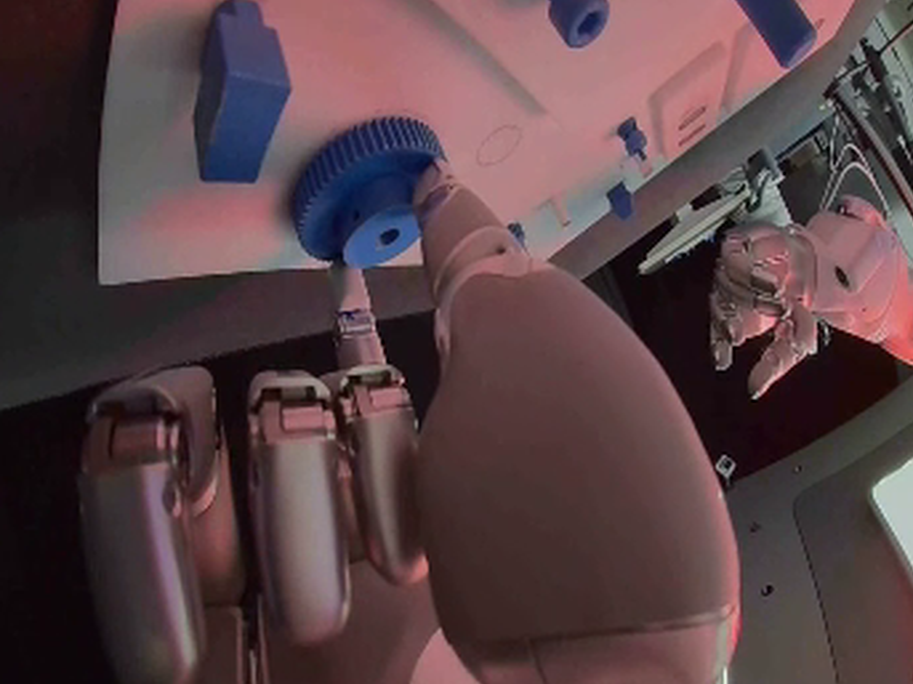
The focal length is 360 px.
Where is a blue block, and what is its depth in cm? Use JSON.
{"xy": [243, 91], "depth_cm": 5.0}
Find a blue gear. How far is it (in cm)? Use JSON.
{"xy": [355, 203], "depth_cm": 11.2}
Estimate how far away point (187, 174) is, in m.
0.08
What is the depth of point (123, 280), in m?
0.10
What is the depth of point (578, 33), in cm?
7.1
